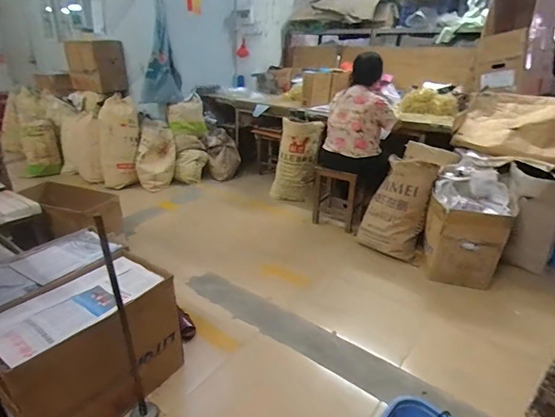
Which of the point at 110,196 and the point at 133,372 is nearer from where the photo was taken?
the point at 133,372

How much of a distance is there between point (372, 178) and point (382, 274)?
0.62 metres

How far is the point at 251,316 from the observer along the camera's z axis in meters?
1.70

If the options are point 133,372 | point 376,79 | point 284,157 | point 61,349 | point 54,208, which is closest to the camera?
point 61,349

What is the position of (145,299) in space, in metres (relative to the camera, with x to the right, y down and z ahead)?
(-0.450, 0.309, 1.190)

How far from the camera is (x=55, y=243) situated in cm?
147.1

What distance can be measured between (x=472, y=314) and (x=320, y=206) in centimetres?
111.9

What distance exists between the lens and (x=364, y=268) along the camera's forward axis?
2236 millimetres

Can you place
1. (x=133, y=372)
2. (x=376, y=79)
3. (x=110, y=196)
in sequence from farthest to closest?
(x=376, y=79) > (x=110, y=196) > (x=133, y=372)

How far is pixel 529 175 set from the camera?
2015 mm

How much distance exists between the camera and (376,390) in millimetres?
1462

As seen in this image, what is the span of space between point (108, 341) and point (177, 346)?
377 mm

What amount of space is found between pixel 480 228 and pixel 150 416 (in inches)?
66.81

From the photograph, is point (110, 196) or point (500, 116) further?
point (500, 116)

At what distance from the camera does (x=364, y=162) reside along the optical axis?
2.32 meters

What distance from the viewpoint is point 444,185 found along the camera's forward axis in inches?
83.10

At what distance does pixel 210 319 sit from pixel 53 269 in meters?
0.72

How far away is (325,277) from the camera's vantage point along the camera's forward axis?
232.1 cm

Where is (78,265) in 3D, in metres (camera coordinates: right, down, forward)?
(-0.753, 0.217, 1.311)

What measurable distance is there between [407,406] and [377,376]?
0.43 meters

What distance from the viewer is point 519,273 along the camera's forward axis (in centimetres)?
207.5

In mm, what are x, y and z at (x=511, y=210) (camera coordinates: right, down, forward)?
(1168, 13, 1933)

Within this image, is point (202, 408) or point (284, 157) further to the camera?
point (284, 157)
